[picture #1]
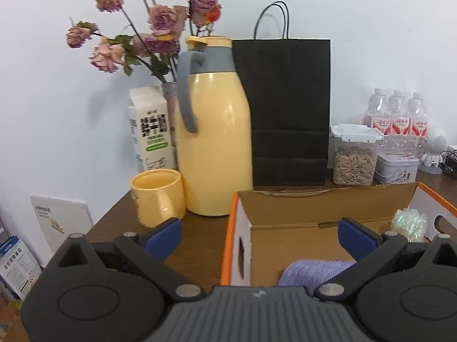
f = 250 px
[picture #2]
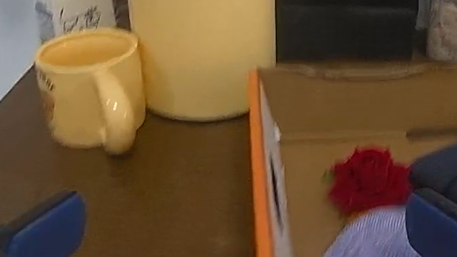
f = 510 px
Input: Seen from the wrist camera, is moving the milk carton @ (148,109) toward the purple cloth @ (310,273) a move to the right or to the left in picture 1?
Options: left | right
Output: right
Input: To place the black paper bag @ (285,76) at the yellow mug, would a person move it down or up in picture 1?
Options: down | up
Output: down
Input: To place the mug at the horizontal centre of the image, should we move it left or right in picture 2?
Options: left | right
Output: right
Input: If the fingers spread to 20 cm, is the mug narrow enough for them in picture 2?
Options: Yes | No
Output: Yes
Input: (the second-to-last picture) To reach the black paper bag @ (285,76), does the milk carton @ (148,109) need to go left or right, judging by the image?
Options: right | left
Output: right
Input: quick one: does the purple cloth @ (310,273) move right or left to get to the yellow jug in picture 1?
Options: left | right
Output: left
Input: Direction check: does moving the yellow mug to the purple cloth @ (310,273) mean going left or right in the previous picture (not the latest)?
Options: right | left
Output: right
